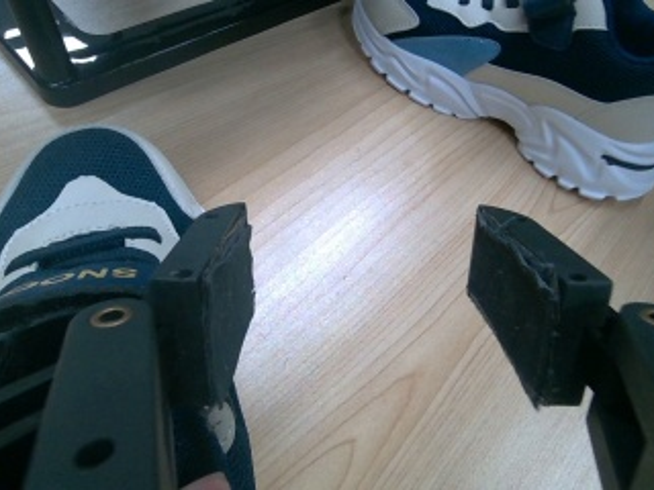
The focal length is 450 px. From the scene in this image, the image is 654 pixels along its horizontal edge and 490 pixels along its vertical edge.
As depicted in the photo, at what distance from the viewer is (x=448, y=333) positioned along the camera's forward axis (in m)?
0.211

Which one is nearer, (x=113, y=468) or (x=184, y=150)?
(x=113, y=468)

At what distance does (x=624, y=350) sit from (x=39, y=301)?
0.101 metres

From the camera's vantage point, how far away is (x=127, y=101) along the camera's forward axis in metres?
0.247

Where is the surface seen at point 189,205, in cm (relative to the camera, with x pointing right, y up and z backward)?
(-5.4, 1.6, -17.4)

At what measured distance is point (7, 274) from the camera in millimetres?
132

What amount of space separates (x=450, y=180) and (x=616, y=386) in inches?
7.96

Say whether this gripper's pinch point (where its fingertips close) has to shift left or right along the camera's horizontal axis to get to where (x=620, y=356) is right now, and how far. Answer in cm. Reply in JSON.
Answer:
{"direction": "right", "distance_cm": 3.5}

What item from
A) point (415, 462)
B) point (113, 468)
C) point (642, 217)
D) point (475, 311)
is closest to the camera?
point (113, 468)

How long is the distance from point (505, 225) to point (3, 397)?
0.098 metres

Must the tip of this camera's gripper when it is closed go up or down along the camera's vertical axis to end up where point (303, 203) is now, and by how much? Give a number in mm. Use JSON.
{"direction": "up", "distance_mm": 24}

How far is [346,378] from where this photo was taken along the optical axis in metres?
0.192

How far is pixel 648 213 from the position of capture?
0.279m

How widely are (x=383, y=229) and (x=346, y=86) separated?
4.28 inches

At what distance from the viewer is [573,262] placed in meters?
0.081

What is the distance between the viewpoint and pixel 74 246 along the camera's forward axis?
0.428 ft

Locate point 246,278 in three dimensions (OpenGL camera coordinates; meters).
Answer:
(-0.018, -0.008, -0.102)

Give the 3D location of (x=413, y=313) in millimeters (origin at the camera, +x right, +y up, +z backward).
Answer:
(42, -33, -213)

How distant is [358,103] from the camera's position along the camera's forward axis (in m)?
0.280

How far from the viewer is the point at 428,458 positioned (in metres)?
0.181

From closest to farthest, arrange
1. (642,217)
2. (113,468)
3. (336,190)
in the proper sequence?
(113,468) < (336,190) < (642,217)

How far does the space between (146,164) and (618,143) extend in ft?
0.804

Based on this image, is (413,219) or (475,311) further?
(413,219)

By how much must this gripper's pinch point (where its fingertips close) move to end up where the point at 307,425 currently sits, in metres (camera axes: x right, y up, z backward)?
(-0.019, -0.071, -0.068)

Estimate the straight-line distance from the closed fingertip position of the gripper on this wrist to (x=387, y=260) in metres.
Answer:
0.116

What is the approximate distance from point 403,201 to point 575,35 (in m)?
0.122

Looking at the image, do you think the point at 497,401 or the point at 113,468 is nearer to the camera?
the point at 113,468
